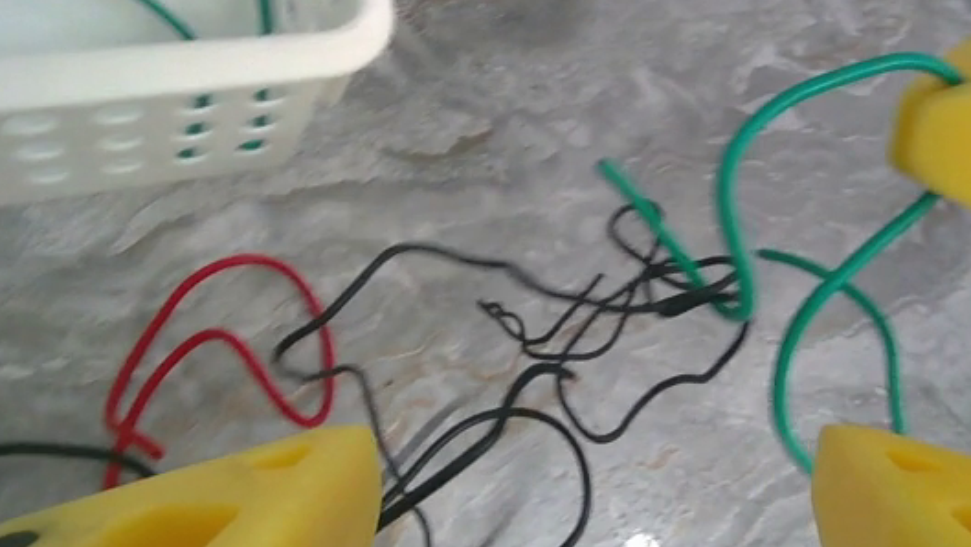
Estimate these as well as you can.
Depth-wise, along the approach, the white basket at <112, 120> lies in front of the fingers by 7 cm.
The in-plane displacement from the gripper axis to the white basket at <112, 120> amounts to 10 cm to the left and 2 cm up.
